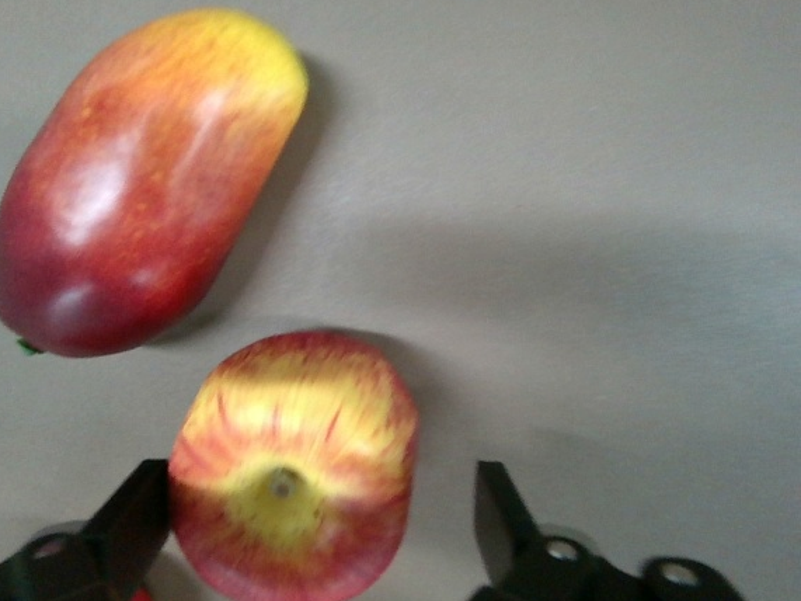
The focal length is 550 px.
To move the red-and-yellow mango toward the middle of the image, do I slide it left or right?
right
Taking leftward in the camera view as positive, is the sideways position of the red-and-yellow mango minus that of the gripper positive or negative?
positive
